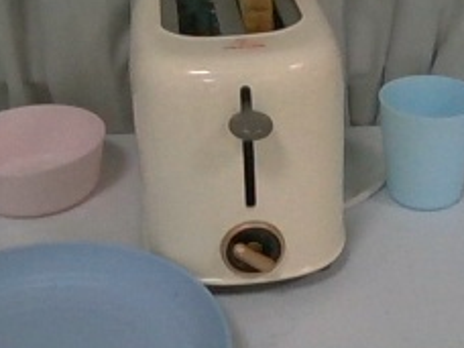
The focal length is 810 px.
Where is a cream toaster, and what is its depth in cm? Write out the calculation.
Pixel: (241, 114)
Endpoints: (137, 129), (344, 117)
Size in the image = sqrt((344 - 137)^2 + (129 - 117)^2) = 207 px
True size: about 12.7 cm
Depth = focal length * true size / size in the image = 810 * 12.7 / 207 = 49.7 cm
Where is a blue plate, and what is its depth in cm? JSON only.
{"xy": [119, 338], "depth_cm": 49.1}
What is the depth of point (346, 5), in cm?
65.3
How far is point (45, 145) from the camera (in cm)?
68.0
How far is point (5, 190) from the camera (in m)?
0.60
